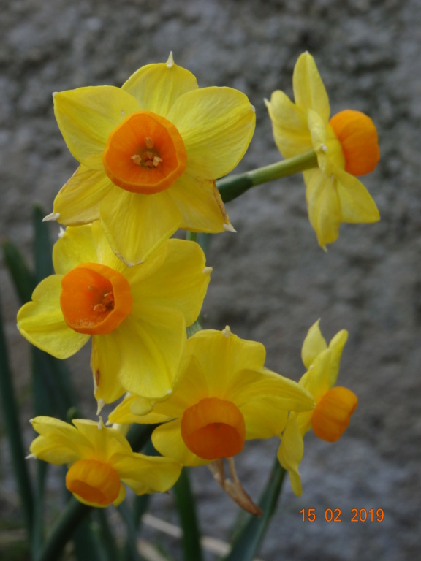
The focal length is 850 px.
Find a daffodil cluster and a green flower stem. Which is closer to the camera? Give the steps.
Daffodil cluster: pixel (171, 277), depth ≈ 16.4 cm
Green flower stem: pixel (264, 175), depth ≈ 19.1 cm
Compare the depths: 16.4 < 19.1
Answer: daffodil cluster
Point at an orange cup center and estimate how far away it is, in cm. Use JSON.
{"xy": [145, 153], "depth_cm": 16.0}
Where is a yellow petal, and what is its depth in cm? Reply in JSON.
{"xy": [213, 129], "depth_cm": 16.2}
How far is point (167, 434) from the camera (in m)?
0.17
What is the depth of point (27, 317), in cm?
16.9
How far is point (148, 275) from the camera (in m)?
0.17
